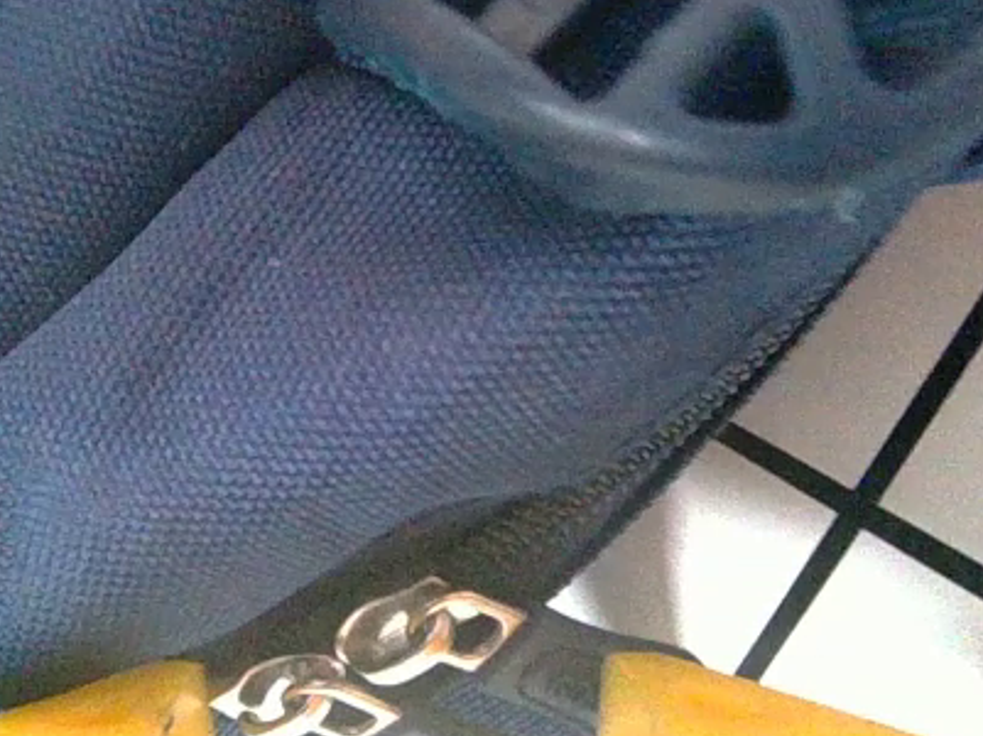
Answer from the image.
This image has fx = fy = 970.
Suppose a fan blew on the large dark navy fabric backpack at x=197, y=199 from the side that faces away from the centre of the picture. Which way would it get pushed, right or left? Right.
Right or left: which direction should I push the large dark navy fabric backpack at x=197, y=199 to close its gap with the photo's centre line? Right.
